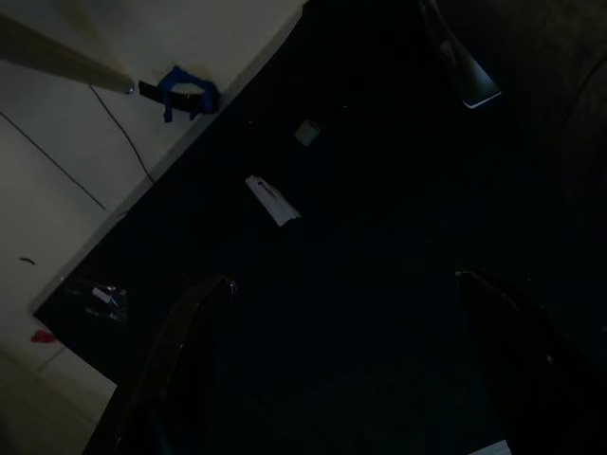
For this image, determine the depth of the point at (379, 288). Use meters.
approximately 0.525 m

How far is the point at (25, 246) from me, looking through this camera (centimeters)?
approximately 59.6 cm

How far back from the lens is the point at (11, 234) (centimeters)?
approximately 59.0 cm

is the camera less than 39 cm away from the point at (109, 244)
nope

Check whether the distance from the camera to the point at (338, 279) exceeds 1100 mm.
nope

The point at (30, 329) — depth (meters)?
approximately 0.667 m

